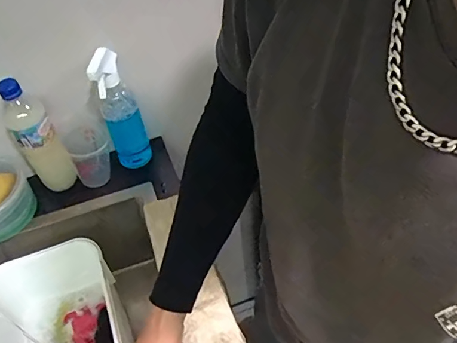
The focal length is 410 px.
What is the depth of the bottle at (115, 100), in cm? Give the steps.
Edges: (95, 50), (142, 167)
Actual size ≈ 21.6 cm
Size in pixels = √((142 - 95)² + (167 - 50)²) = 126 px
Depth = focal length · actual size / size in pixels = 410 · 21.6 / 126 = 70.3 cm
